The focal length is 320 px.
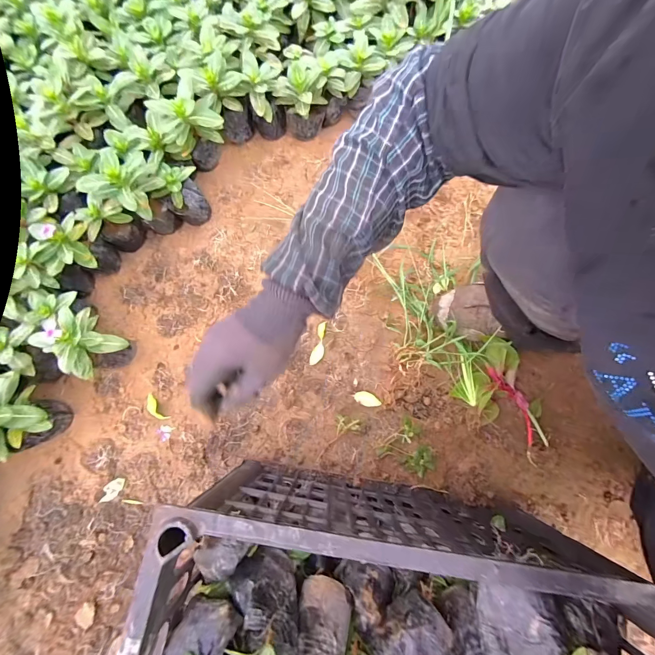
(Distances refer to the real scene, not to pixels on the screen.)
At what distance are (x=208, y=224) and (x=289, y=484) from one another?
20.23 inches

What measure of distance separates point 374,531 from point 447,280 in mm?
437

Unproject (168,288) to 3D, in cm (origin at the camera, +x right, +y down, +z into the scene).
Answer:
(-30.7, -7.6, 60.8)

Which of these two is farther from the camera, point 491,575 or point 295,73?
point 295,73

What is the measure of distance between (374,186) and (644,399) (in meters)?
0.237

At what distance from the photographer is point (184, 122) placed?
566 millimetres

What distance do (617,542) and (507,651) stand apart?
356 millimetres

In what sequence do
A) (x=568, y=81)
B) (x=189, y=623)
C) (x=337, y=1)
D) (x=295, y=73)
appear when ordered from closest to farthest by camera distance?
(x=568, y=81) < (x=189, y=623) < (x=295, y=73) < (x=337, y=1)

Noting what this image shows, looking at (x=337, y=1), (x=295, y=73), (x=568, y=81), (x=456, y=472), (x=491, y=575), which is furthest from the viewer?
(x=337, y=1)

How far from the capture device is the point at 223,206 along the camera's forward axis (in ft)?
2.155

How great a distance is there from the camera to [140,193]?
0.531 m

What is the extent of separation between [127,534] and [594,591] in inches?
23.84

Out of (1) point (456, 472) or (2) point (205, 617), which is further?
(1) point (456, 472)

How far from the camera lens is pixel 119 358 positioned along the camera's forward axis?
0.539m

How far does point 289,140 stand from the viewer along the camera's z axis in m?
0.683

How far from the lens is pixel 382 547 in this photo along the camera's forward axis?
10.32 inches

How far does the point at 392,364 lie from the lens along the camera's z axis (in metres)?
0.564

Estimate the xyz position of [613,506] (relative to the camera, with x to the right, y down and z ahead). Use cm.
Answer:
(45.6, 28.6, 50.4)

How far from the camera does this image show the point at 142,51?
609mm

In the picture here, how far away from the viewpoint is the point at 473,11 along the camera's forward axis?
619 millimetres

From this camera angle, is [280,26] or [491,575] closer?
[491,575]

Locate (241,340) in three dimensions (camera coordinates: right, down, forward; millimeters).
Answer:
(-74, 11, 271)

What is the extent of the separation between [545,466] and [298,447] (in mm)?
409
